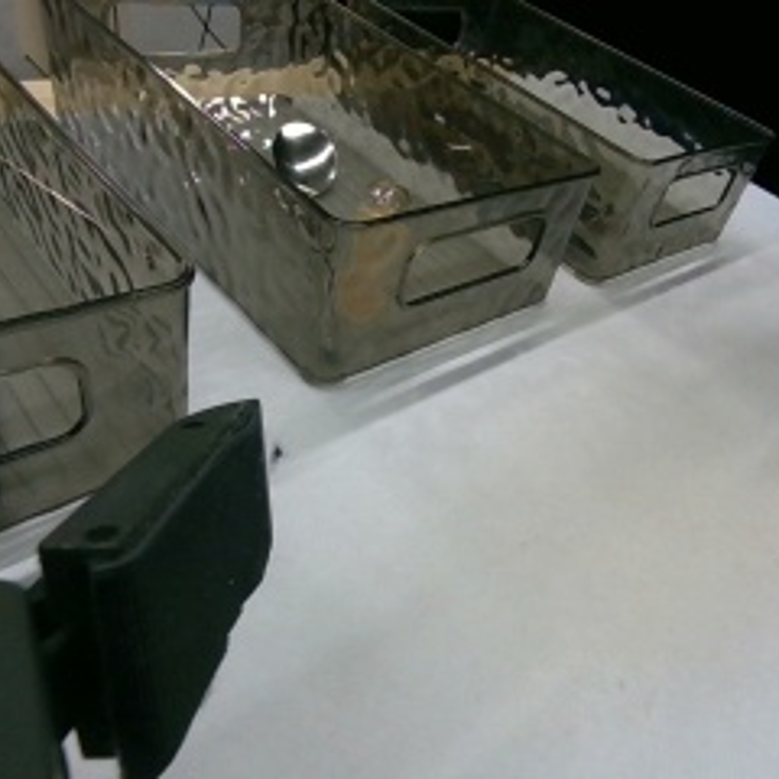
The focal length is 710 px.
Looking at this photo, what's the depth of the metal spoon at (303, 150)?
38.7 centimetres
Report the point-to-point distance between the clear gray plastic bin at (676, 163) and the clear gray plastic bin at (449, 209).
16.7 centimetres
